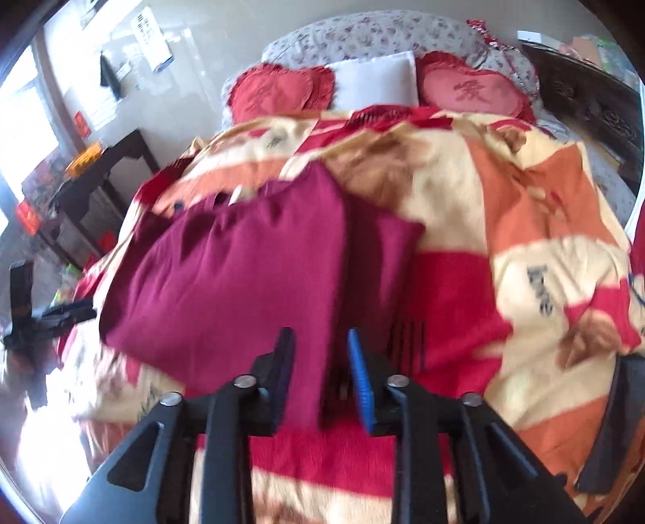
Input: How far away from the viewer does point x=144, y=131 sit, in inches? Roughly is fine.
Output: Roughly 49 inches.
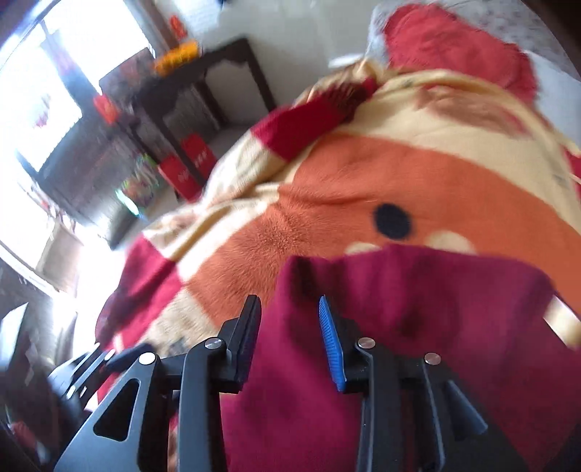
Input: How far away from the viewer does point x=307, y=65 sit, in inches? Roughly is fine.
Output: Roughly 41 inches.
